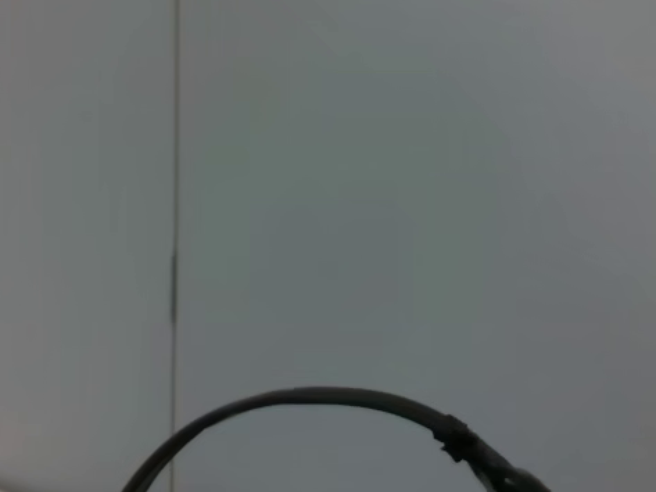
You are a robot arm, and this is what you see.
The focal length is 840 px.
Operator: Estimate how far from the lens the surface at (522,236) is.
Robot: 40.3 centimetres
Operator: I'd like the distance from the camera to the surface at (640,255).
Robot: 37.0 centimetres
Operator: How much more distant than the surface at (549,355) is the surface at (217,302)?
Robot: 13.7 centimetres
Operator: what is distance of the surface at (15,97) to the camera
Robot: 64.6 centimetres
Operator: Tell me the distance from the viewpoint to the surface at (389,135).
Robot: 44.6 centimetres
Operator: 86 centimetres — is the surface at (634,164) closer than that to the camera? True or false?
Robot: true
